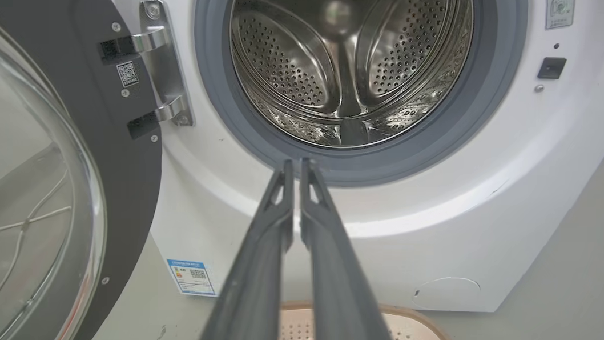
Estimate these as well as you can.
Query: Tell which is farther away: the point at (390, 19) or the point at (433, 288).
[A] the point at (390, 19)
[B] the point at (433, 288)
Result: [A]
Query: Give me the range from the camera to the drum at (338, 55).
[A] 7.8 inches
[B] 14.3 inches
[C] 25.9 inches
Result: [C]
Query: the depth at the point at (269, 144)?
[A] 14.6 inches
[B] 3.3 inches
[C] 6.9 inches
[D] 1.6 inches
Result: [A]
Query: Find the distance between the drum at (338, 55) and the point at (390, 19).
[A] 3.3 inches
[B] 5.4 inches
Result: [B]
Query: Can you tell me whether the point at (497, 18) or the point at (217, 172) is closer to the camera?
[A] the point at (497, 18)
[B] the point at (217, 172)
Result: [A]
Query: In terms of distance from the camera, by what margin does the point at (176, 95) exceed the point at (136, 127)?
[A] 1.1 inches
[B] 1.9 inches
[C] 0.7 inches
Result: [B]
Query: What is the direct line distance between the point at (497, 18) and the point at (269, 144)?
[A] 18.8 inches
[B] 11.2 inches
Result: [B]
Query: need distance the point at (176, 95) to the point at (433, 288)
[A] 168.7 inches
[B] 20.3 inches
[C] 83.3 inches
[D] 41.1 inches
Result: [B]
